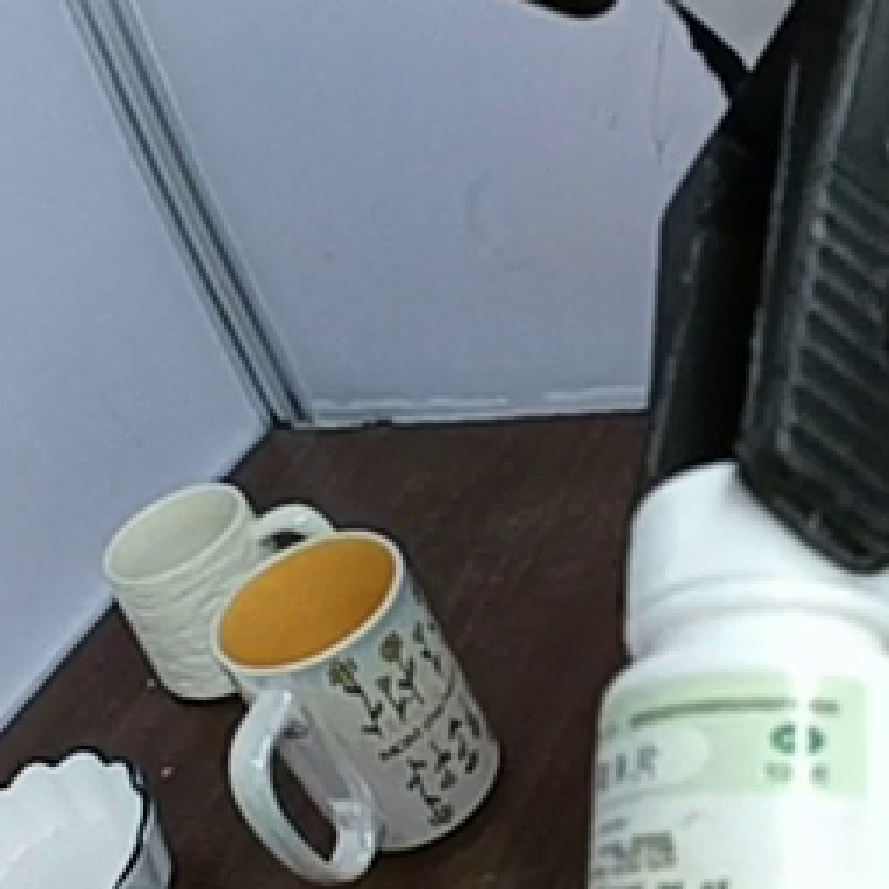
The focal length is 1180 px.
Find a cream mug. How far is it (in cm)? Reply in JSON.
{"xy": [337, 656], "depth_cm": 42.6}
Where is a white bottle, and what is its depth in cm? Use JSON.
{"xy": [764, 834], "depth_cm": 8.1}
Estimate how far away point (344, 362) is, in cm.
92.1
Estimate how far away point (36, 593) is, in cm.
72.3
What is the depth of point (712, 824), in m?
0.083
